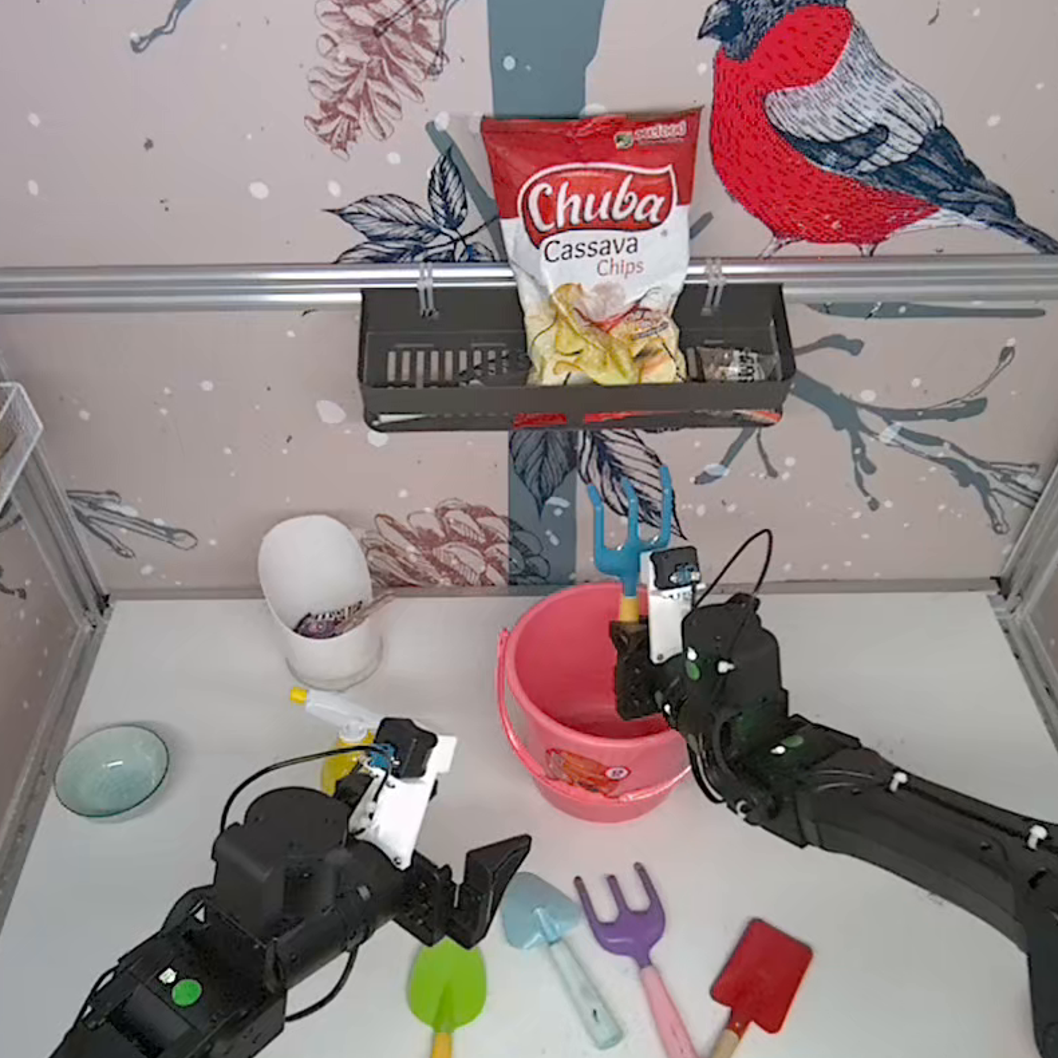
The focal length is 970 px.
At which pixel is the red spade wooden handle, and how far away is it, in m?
(761, 968), 0.913 m
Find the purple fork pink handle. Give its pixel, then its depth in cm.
(638, 931), 93.3 cm
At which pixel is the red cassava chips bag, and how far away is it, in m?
(599, 244), 0.835 m
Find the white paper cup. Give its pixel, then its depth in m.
(311, 564), 1.081 m
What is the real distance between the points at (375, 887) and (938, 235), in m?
0.829
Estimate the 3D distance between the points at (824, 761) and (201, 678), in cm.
75.0
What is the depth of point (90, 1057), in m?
0.498
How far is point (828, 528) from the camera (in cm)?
124.1
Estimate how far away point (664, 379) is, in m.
0.893
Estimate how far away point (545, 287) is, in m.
0.845
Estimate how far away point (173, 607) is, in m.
1.256
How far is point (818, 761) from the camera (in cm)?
66.4
